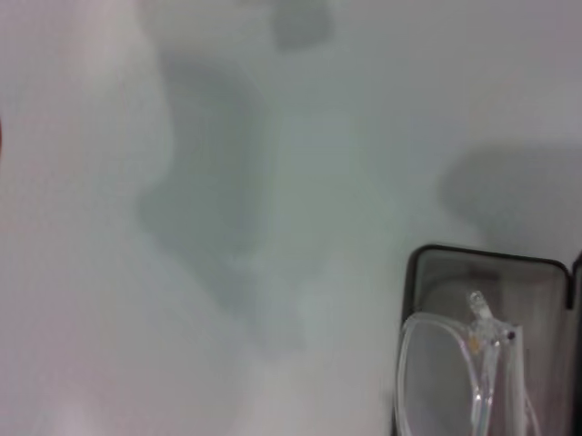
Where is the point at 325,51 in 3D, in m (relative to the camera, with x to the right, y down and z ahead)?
(0.014, -0.082, 0.270)

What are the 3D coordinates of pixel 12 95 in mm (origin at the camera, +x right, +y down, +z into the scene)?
(-133, -58, 259)

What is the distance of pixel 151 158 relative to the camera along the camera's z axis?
0.853ft

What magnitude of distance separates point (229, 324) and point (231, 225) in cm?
4.6

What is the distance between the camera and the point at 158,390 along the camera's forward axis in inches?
9.87

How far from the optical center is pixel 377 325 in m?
0.258

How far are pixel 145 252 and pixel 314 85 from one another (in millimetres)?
113

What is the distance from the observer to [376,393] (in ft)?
0.838

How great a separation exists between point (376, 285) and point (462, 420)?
71mm

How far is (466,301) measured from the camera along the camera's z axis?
10.15 inches

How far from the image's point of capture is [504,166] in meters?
0.269

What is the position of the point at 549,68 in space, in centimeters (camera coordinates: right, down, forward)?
(12.5, -7.5, 27.5)

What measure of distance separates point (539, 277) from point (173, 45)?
0.206 metres

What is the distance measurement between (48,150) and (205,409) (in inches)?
5.49

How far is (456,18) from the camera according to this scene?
0.901 feet

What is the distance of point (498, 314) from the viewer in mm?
259

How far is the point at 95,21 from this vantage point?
0.868 ft

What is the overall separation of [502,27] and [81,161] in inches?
8.42
